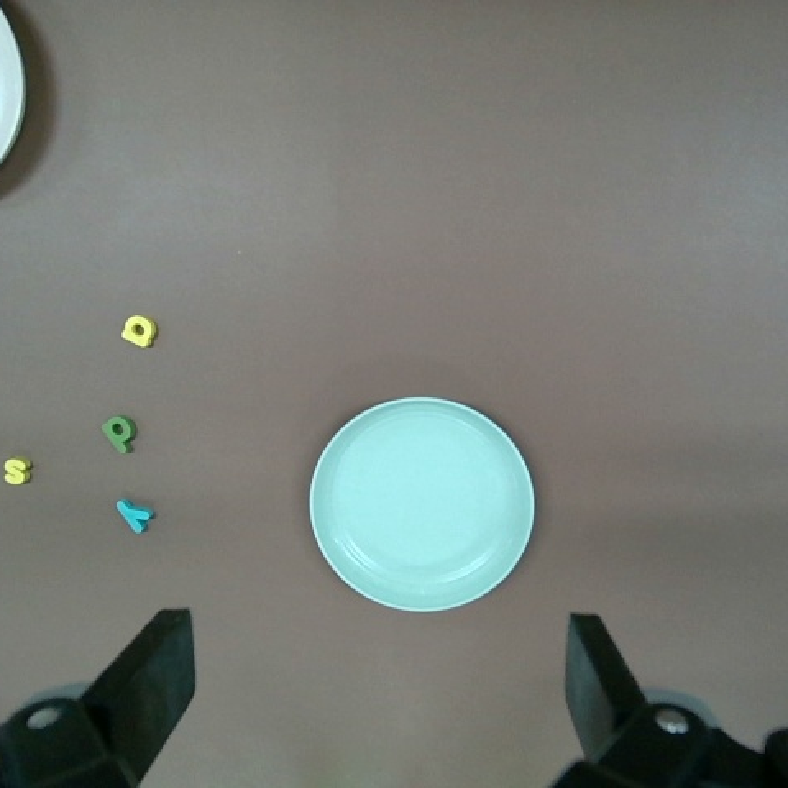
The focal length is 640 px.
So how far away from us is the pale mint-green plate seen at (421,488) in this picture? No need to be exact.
0.58 metres

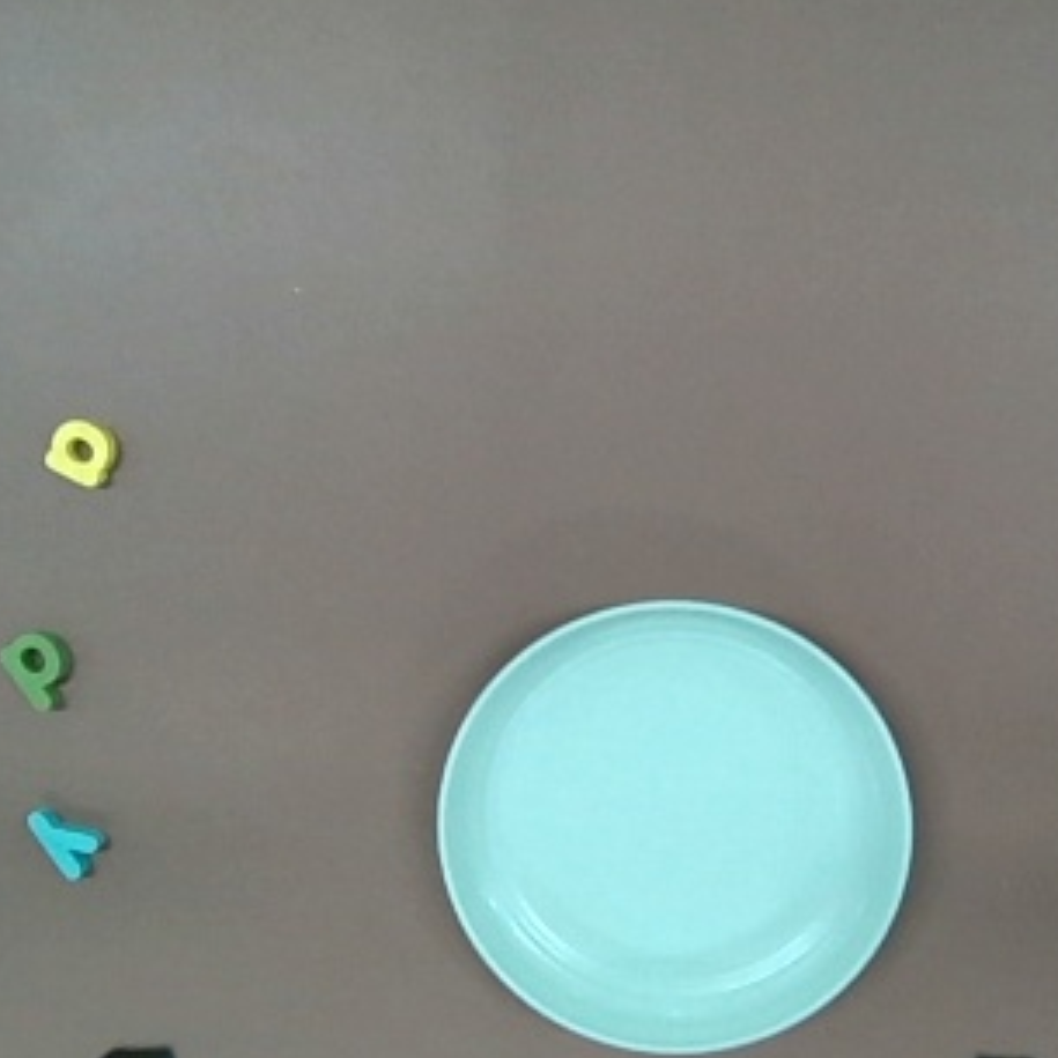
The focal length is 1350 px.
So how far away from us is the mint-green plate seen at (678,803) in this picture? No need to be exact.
0.58 metres

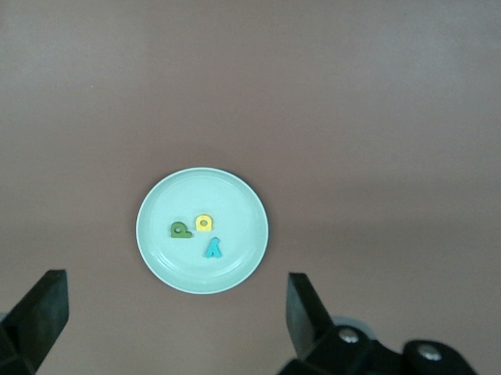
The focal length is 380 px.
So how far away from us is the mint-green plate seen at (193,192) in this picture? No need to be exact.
0.58 metres

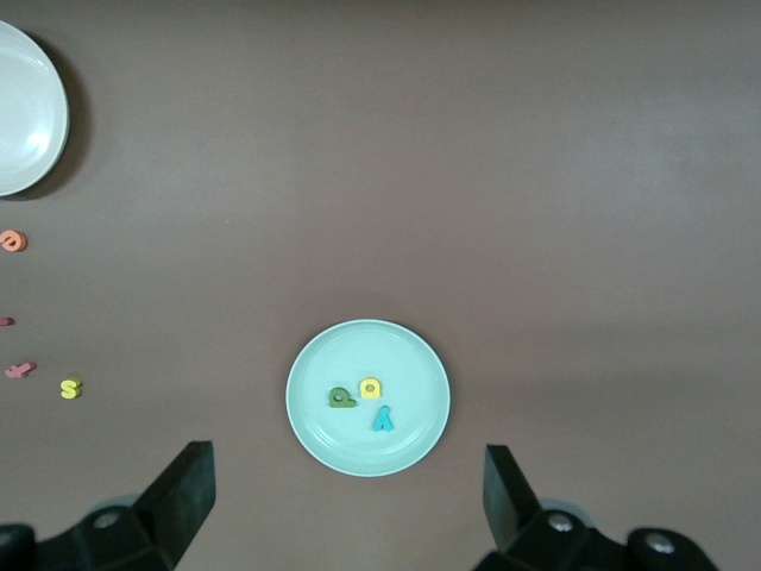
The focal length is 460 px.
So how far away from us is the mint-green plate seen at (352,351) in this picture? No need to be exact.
0.57 metres

